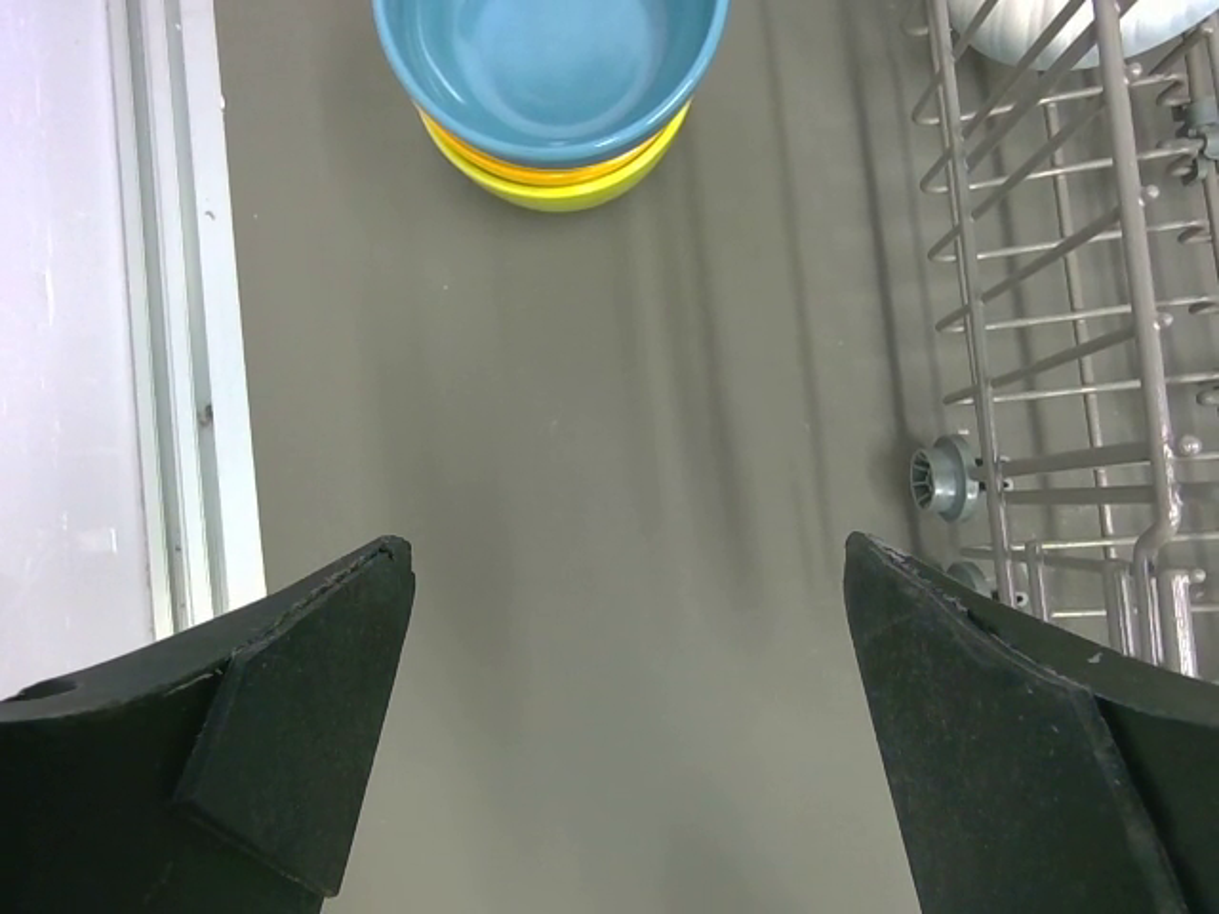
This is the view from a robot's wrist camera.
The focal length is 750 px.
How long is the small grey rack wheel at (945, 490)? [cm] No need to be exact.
Along its longest axis, the small grey rack wheel at (945, 490) measures 3cm.
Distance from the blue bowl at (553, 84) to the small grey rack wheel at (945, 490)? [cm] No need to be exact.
The 3D distance between the small grey rack wheel at (945, 490) and the blue bowl at (553, 84) comes to 22cm.
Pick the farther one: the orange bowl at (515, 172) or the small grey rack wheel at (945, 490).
As for the orange bowl at (515, 172) and the small grey rack wheel at (945, 490), the farther away is the small grey rack wheel.
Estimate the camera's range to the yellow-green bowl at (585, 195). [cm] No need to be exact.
The distance from the camera to the yellow-green bowl at (585, 195) is 28cm.
